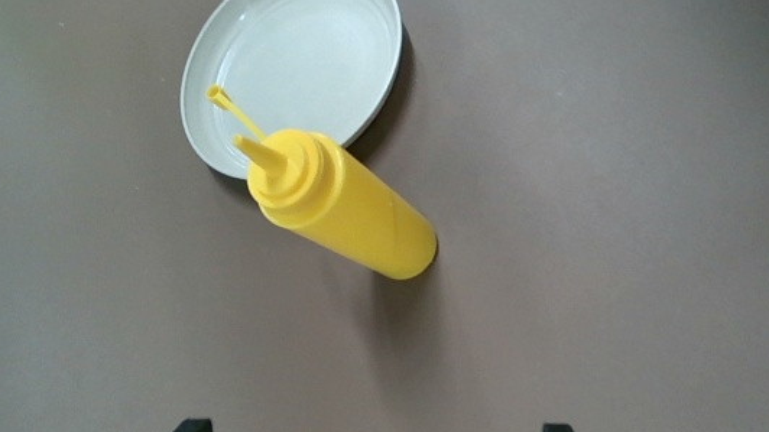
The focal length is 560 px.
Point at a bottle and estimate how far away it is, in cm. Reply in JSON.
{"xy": [305, 182], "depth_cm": 24.3}
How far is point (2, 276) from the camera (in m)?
0.516
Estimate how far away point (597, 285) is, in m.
0.331
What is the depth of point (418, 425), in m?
0.342
